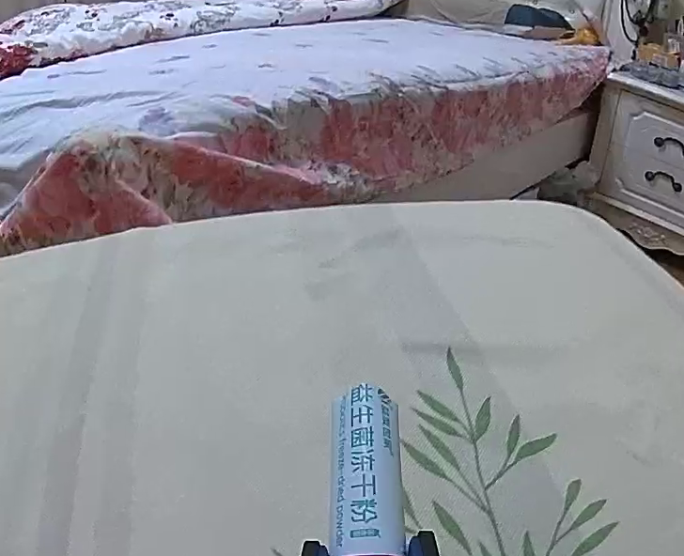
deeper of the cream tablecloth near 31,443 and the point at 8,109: the point at 8,109
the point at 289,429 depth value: 19.1 cm
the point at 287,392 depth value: 20.8 cm
